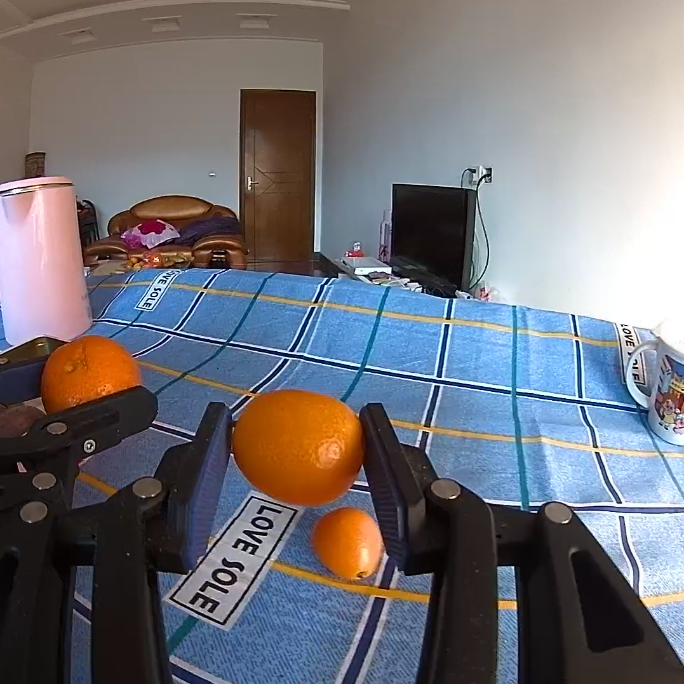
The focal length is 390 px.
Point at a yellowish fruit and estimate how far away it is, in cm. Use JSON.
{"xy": [296, 444], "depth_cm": 9.9}
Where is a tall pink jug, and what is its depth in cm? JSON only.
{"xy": [39, 257], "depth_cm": 41.1}
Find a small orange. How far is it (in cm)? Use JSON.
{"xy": [91, 366], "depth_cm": 13.9}
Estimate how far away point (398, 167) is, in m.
2.436
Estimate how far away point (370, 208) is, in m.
3.002
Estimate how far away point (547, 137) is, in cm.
111.6
